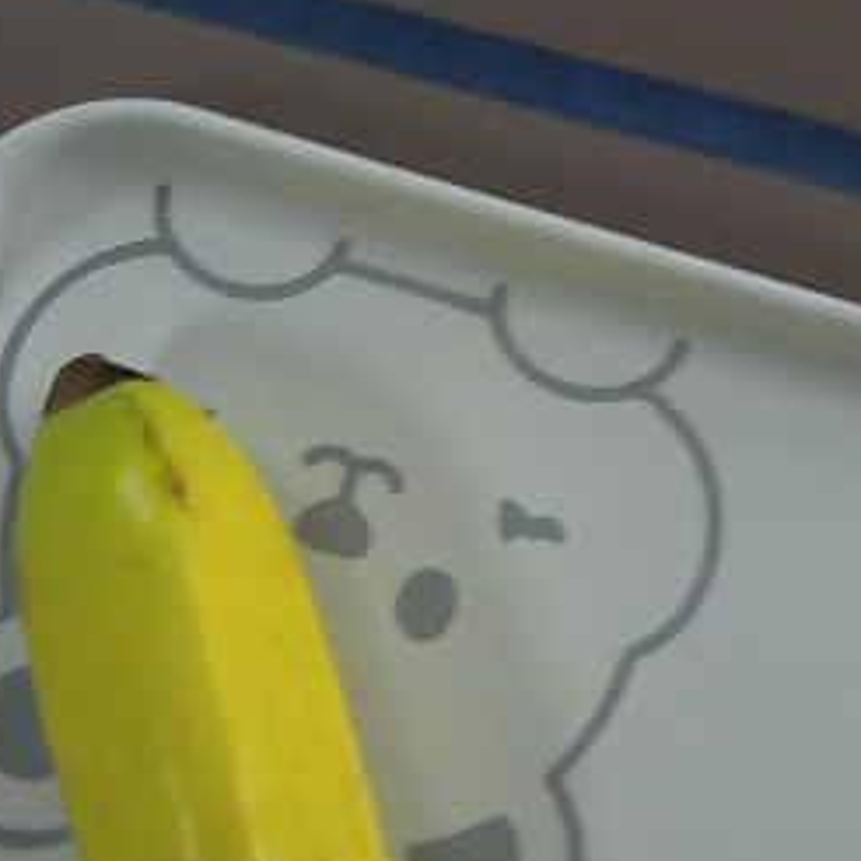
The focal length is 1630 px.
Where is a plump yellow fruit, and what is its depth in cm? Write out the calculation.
Pixel: (180, 666)
Edges: (46, 736), (332, 670)
Size in pixels = √((332 − 46)² + (736 − 670)²) = 294 px
Real size ≈ 3.8 cm
Distance from the camera = focal length × real size / size in pixels = 1630 × 3.8 / 294 = 21.1 cm
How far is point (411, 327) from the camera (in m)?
0.250
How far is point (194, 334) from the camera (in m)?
0.250
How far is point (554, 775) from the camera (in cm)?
24.0
